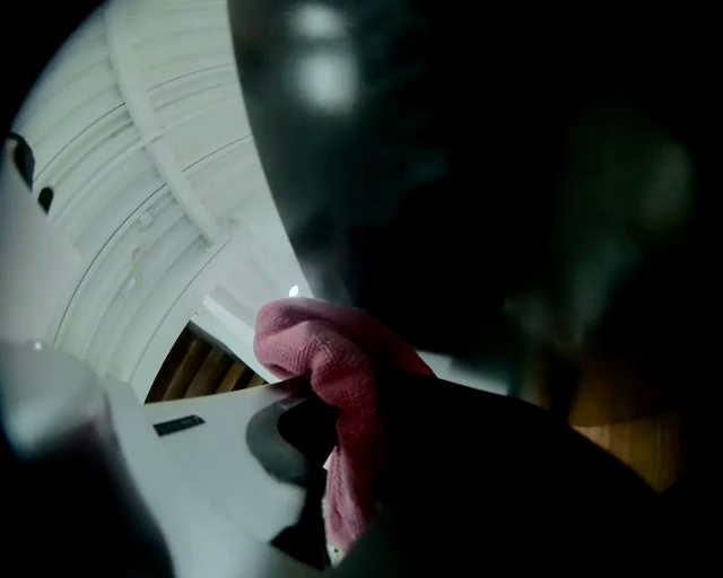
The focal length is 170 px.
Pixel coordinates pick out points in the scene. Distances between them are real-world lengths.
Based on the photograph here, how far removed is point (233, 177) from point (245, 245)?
0.697 metres

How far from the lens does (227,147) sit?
3.532ft

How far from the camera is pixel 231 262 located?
4.491 ft

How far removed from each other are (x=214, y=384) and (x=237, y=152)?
235.5 centimetres

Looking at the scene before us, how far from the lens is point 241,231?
54.11 inches

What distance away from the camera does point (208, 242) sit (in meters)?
1.254

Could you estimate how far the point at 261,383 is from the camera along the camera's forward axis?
1632 mm

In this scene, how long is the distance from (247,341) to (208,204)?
1.289 m

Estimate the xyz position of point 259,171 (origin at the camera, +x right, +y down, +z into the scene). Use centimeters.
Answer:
(-105.4, -123.2, 149.1)

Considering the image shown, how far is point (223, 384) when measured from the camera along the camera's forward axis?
1.409m

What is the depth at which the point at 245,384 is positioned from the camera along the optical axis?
158.1cm

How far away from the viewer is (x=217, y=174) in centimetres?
112.6

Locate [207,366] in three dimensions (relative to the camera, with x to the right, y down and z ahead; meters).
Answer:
(-1.521, 0.824, 1.306)

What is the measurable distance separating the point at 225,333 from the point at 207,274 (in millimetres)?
567

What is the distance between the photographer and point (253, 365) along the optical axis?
2.991ft

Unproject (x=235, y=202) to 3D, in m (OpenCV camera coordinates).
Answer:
(-1.234, -0.840, 1.421)
